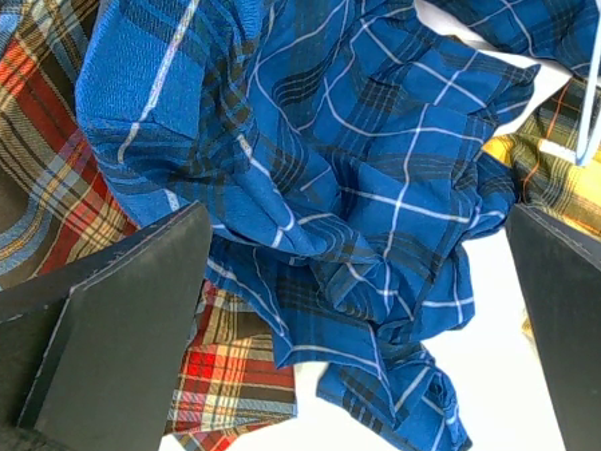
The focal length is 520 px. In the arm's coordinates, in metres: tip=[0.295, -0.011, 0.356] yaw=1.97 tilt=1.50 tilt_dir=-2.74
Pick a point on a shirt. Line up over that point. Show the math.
Shirt: pixel (265, 82)
Going straight down, the gripper lands at: (357, 428)
Gap right in the image ~ -0.072 m
Gap up in the image ~ 0.197 m
Image right, in the arm's axes = (cos(yaw), sin(yaw)) = (cos(1.97), sin(1.97)) = (-0.389, 0.921)
Image up, in the arm's axes = (-sin(yaw), cos(yaw)) = (-0.921, -0.389)
Move = gap right * image right + gap up * image up = -0.072 * (-0.389, 0.921) + 0.197 * (-0.921, -0.389) = (-0.153, -0.143) m
Target = tip + move = (0.295, -0.011) + (-0.153, -0.143) = (0.142, -0.154) m
Length of the move = sqrt((-0.153)**2 + (-0.143)**2) = 0.209 m
Lined up before moving (within 0.02 m)? 0.209 >= 0.02, so no
